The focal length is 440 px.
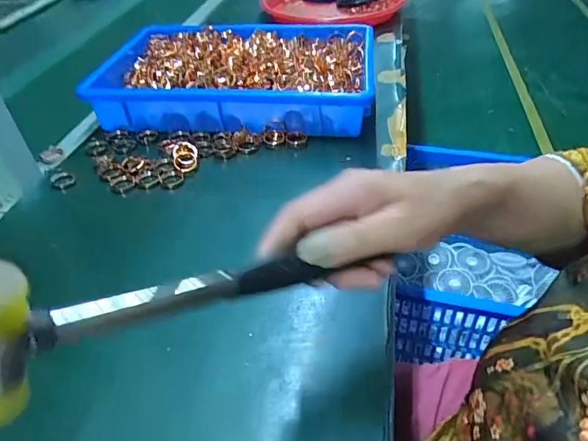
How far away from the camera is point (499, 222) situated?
1.036ft

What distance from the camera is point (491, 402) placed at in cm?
23.5

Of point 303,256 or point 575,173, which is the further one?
point 575,173

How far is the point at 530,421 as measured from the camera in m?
0.206

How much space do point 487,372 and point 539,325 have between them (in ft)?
0.126

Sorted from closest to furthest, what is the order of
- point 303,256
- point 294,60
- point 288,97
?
point 303,256 → point 288,97 → point 294,60

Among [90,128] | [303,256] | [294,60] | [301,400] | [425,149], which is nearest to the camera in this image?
[303,256]

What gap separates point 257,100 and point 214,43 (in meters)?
0.162

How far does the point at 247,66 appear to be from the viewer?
23.54 inches

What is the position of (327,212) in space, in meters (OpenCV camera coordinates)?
(0.019, -0.004, 0.248)

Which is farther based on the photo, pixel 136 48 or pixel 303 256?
pixel 136 48

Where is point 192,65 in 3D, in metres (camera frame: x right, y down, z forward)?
(-0.136, -0.208, 0.595)

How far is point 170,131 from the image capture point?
1.829 ft

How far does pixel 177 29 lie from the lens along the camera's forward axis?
654 mm

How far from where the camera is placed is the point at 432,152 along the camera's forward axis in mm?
1060

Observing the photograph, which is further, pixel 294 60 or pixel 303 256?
pixel 294 60

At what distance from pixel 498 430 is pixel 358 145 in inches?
15.41

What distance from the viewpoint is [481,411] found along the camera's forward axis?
0.243 metres

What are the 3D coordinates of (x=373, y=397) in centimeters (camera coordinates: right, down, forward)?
(5.7, 12.7, 31.9)

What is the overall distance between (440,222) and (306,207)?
0.079 meters

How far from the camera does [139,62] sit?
620 mm

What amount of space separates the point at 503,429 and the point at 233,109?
422mm

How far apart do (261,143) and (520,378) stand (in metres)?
0.385
